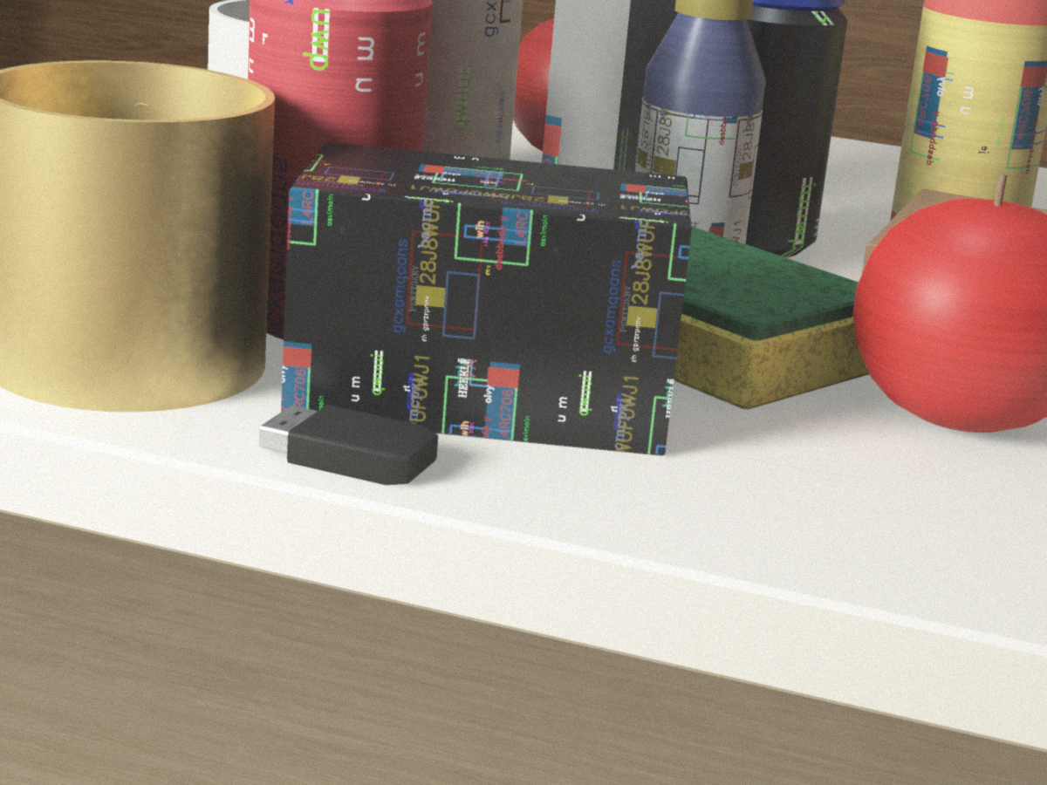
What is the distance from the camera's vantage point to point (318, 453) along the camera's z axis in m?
0.536

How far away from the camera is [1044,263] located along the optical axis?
1.889ft

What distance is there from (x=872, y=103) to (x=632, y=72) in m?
3.173

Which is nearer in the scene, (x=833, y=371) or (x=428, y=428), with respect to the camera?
(x=428, y=428)

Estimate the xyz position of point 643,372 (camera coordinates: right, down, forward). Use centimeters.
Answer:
(3.7, -0.6, 56.2)

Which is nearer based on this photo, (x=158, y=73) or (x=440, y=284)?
(x=440, y=284)

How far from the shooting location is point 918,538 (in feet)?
1.734

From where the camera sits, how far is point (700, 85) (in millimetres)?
708

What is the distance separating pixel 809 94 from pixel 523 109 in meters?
0.188

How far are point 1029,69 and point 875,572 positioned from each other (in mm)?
354

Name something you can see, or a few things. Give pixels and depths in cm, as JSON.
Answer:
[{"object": "mug", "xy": [133, 234], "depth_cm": 55.0}, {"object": "plug", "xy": [351, 443], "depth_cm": 53.3}]

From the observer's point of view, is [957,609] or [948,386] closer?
[957,609]

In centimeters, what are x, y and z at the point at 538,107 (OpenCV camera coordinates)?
(0.7, -13.9, 90.1)

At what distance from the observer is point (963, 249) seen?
57.8 cm

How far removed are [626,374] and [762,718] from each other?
174.3 centimetres

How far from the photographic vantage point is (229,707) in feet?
7.085

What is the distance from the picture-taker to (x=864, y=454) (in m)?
0.587

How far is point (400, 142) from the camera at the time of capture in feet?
2.037
